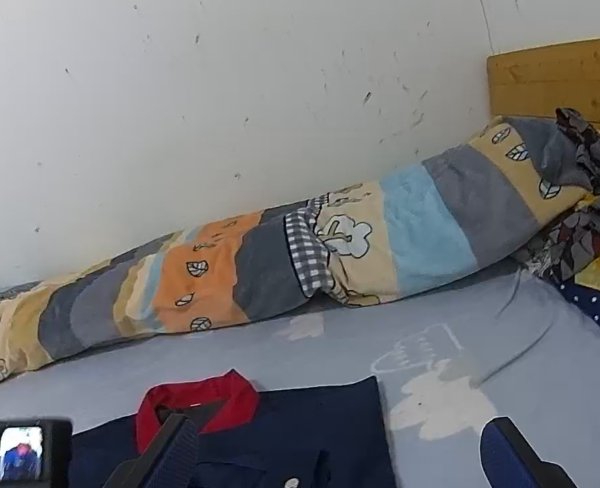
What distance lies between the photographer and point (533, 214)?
1.864 ft

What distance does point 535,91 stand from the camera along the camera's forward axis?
36.41 inches

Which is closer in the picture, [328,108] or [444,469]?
[444,469]

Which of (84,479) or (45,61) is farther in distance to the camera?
(45,61)

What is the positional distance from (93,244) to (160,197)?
0.291 metres

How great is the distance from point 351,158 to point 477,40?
58.8 centimetres

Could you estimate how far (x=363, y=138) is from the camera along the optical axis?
3.965 feet

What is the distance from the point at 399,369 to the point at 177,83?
1036mm

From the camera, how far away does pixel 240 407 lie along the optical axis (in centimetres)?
45.6

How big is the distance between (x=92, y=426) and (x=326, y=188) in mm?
935

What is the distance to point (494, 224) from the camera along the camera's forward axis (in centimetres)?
59.8

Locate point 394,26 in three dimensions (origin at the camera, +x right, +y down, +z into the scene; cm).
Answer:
(26.9, -68.1, 110.8)

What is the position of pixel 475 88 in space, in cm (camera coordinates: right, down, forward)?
(55.0, -52.5, 117.3)

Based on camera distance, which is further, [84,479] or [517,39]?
[517,39]

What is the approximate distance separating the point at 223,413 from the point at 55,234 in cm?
111.0

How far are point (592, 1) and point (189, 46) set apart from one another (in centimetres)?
106.9

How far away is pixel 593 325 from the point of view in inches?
17.29

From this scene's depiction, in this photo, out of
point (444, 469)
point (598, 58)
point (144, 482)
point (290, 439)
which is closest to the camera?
point (144, 482)

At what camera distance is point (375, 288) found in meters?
0.660

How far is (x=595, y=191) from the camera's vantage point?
0.519 meters

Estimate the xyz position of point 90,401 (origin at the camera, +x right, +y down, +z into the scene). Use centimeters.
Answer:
(-37.4, 25.6, 60.5)

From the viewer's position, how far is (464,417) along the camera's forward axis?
37.2 centimetres

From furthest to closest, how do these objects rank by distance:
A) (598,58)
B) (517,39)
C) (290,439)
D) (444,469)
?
(517,39) > (598,58) > (290,439) > (444,469)
